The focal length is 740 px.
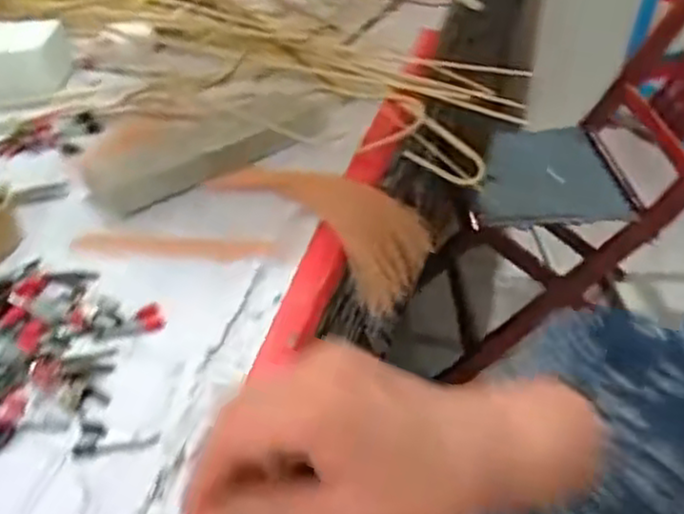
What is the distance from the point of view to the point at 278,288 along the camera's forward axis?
528 mm

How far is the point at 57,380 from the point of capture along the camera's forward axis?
466 mm

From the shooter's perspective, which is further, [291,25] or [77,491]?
[291,25]

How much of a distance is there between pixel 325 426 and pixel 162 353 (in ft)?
0.80

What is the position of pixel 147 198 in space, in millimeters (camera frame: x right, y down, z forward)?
(-168, -50, 633)

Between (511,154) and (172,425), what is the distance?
1009mm

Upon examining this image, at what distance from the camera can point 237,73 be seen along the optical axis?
82.3 centimetres

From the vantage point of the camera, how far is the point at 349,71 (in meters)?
0.78

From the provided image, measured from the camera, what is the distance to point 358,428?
27.2 centimetres

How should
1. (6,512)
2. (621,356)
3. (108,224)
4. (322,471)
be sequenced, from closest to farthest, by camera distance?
(322,471), (621,356), (6,512), (108,224)

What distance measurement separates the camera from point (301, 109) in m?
0.72

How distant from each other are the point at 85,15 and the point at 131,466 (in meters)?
0.75

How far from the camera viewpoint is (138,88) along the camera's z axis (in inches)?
31.40

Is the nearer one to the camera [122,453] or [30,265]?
[122,453]

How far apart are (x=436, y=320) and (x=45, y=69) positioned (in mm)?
969

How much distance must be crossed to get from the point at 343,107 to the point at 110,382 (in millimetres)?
387

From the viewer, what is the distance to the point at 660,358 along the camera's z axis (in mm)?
305

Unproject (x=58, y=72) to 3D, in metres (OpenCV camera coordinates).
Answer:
(-0.318, -0.206, 0.814)

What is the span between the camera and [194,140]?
683 millimetres

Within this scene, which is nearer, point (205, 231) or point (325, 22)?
point (205, 231)

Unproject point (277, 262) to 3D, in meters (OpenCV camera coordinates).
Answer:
(-0.048, 0.004, 0.549)

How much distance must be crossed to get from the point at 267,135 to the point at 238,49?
0.25m

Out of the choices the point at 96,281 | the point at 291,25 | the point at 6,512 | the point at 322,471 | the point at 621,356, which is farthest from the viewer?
the point at 291,25
